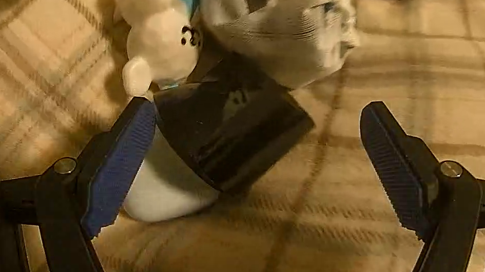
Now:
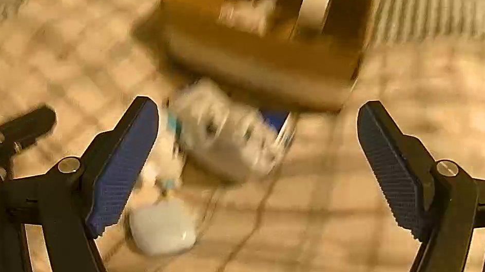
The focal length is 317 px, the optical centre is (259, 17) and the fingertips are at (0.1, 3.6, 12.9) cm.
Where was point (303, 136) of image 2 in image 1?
[370, 26]
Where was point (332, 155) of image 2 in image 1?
[420, 55]
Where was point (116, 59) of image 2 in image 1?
out of view
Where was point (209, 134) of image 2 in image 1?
[253, 3]
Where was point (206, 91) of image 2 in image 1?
out of view
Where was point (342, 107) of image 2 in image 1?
out of view
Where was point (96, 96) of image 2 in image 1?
out of view
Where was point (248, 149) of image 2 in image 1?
[327, 28]
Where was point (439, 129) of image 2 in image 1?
out of view
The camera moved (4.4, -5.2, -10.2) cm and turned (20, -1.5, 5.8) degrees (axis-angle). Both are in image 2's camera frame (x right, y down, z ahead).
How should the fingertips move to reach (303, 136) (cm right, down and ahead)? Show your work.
In image 1: (370, 26)
Lens distortion: small
With the camera's turn undone = (370, 26) rotated by (-20, 1.5, -5.8) degrees = (394, 130)
Parallax in x = 394 - 303 = 91 px
Pixels from centre = 394 - 259 = 135 px
Depth = (focal length * move right - pixels from centre * move ahead) / parallax = (317 * 4.4 - 135 * (-10.2)) / 91 = (1394.8 - (-1377)) / 91 = 2771.8 / 91 = 30.5 cm
Right of the camera ~ 4.5 cm
Down from the camera ~ 12.1 cm
From the fingertips = (right, down, depth) - fingertips = (4.5, 12.1, 30.5) - (0.1, 3.6, 12.9) = (4.4, 8.5, 17.6) cm
Between the fingers? no
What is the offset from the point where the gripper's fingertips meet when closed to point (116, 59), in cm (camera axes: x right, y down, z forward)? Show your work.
In image 1: out of view, so can't triangulate
Depth ~ 33.4 cm
Right of the camera ~ -16.3 cm
Down from the camera ~ 4.8 cm
From the fingertips = (right, down, depth) - fingertips = (-16.3, 4.8, 33.4) - (0.1, 3.6, 12.9) = (-16.4, 1.2, 20.5) cm
Between the fingers? no
